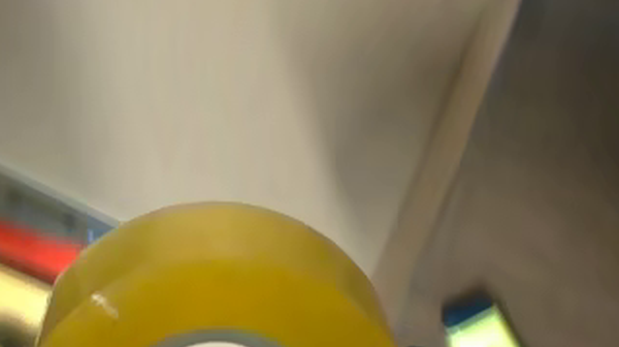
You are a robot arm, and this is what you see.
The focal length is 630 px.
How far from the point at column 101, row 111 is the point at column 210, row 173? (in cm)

~4.5 cm

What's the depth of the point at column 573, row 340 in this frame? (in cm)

Maybe 31.5 cm.

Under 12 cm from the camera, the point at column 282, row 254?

Yep.

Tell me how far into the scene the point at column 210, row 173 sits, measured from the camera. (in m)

I'd say 0.214 m.

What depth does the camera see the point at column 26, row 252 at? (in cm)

Depth: 27.7 cm.

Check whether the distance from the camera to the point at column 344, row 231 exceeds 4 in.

Yep.

